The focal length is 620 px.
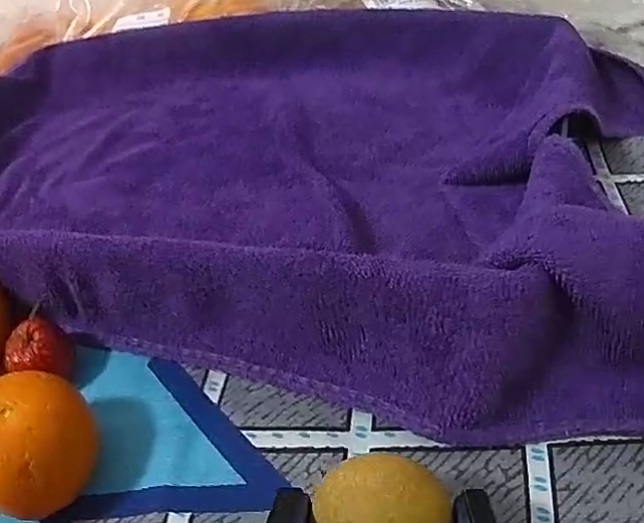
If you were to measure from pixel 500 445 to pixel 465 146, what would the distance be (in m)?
0.134

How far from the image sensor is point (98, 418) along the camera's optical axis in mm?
164

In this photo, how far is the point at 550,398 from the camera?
5.21 inches

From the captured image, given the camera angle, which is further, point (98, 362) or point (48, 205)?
point (48, 205)

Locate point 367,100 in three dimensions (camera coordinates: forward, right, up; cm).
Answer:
(28.3, 2.0, 7.5)

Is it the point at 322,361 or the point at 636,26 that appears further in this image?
the point at 636,26

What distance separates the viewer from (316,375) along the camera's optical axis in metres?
0.153

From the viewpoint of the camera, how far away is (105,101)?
347mm

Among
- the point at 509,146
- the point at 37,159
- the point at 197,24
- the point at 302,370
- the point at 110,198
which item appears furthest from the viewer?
the point at 197,24

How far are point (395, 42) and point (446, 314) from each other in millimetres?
206

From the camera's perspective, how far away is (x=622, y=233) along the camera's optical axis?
5.23 inches

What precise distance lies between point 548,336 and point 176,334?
99 millimetres

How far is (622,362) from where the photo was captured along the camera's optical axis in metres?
0.129

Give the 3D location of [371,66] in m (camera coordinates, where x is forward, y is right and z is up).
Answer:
(0.303, 0.023, 0.099)

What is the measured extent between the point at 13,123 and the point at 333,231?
0.810ft

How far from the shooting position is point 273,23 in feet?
1.052

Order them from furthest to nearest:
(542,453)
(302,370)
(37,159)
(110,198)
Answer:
(37,159)
(110,198)
(302,370)
(542,453)

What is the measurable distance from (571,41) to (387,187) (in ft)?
0.371

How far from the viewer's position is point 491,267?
0.133 meters

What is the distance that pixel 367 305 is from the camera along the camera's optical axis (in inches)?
5.47

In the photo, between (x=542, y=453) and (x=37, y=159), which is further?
(x=37, y=159)

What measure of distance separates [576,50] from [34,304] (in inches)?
9.08

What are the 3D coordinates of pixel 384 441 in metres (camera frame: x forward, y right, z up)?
(0.143, 0.015, -0.043)
